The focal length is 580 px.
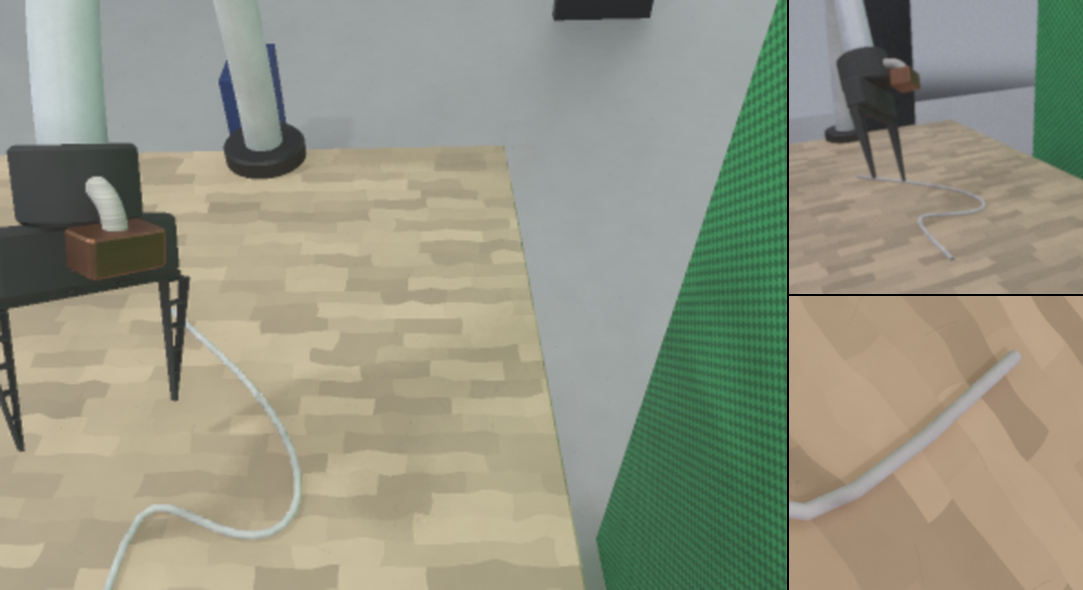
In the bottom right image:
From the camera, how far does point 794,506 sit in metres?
0.17

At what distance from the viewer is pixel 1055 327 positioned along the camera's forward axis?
0.839 ft

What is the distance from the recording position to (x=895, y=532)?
0.626 ft

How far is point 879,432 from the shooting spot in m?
0.20

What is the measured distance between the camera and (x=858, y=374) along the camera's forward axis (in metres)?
0.20

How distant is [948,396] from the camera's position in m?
0.22

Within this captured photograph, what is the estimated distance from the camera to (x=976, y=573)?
0.20 metres
